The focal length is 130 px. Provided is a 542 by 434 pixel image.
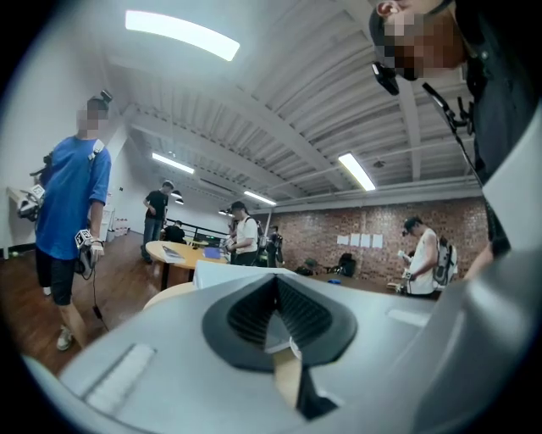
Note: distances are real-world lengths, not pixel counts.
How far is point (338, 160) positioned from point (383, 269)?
8.254 feet

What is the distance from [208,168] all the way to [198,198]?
1371 mm

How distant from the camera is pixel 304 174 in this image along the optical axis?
3.290 metres

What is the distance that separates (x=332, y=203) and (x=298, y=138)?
2316 mm

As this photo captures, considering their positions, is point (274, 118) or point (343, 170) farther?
point (343, 170)

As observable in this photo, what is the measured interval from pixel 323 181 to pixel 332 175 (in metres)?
0.828

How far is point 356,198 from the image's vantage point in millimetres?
2997

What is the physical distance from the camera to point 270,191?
15.366 ft

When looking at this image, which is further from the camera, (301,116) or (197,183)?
(197,183)

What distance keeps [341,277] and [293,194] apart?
283.4 cm

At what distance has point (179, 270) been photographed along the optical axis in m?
1.597

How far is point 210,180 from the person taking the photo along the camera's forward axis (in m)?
4.301

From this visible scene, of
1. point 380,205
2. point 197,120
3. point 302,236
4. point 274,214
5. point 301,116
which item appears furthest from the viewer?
point 274,214

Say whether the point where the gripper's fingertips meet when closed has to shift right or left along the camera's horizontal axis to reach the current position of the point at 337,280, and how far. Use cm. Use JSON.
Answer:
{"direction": "right", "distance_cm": 80.8}

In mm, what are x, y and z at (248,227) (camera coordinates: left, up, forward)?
(304, -208, 1706)

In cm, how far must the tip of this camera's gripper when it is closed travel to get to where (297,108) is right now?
212.3

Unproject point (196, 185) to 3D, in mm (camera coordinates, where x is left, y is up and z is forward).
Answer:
(2840, 1037, 4459)

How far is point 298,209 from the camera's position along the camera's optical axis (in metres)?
4.597

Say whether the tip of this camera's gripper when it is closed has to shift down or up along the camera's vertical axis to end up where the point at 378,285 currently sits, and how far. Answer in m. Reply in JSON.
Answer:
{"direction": "down", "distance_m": 0.916}

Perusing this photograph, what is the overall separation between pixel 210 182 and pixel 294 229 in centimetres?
350.8

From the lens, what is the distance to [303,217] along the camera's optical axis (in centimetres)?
433.3

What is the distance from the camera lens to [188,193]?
4384mm

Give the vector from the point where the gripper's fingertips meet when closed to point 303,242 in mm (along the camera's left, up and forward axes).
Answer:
(-1043, -909, 3891)

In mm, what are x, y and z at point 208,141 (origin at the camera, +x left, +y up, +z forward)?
(1409, 1611, 2516)

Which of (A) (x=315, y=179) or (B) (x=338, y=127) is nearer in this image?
(B) (x=338, y=127)

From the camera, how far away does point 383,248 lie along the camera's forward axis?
86.41 inches

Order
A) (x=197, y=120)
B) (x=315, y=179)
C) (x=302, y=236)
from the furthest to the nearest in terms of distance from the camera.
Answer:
1. (x=302, y=236)
2. (x=315, y=179)
3. (x=197, y=120)
